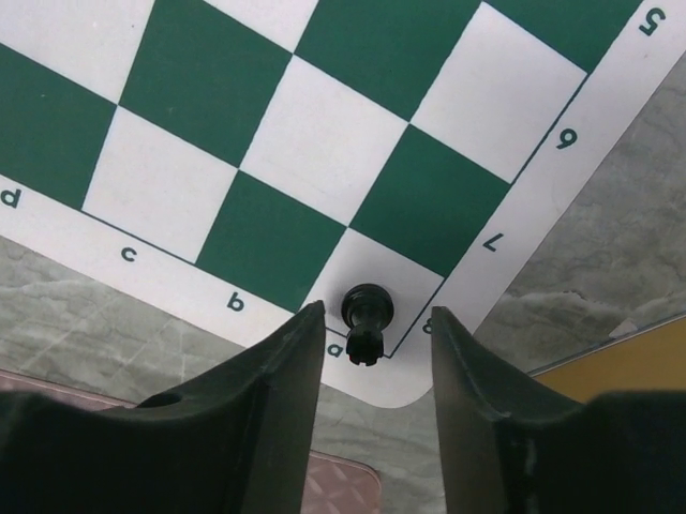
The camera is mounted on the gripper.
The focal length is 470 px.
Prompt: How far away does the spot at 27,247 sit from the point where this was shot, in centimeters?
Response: The range from the camera to the spot at 27,247 is 16.1 cm.

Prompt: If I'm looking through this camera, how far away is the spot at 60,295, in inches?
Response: The distance between the lens and the spot at 60,295 is 6.6 in.

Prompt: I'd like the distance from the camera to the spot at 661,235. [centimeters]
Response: In this image, the depth of the spot at 661,235 is roughly 14.2 cm.

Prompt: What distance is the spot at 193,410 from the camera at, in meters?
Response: The z-distance from the camera to the spot at 193,410 is 0.066 m.

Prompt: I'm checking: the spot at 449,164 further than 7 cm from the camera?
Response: Yes

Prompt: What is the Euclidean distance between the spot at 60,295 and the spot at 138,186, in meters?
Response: The distance of the spot at 60,295 from the spot at 138,186 is about 0.051 m.

